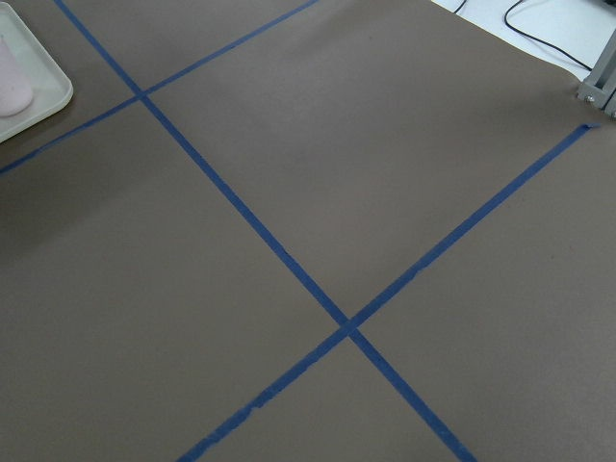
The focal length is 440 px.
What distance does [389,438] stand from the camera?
33.9 centimetres

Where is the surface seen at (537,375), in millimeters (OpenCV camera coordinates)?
(182, 117, 355)

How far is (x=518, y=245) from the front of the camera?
0.41 meters

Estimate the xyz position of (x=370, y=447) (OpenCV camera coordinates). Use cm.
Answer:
(4.6, 16.5, 33.7)

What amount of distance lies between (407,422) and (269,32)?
0.52 metres

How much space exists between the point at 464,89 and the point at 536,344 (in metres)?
0.30

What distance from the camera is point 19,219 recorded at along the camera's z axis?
1.565ft

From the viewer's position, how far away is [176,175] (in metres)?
0.49

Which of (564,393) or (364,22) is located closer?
(564,393)

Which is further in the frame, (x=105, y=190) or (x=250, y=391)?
(x=105, y=190)

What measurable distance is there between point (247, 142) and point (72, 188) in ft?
0.66

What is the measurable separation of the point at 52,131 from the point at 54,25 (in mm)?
232

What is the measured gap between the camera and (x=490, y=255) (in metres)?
0.41

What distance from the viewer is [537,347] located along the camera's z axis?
14.40 inches

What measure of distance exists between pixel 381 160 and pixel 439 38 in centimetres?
21.8

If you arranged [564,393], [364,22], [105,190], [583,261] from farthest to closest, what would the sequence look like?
1. [364,22]
2. [105,190]
3. [583,261]
4. [564,393]

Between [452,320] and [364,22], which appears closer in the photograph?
[452,320]

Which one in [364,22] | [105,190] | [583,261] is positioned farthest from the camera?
[364,22]

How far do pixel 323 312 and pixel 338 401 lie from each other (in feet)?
0.25

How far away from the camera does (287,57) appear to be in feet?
1.91

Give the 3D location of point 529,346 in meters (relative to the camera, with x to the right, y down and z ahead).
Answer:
(0.182, 0.096, 0.367)

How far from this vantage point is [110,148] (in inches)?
20.57

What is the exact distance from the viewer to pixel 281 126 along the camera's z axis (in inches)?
20.45
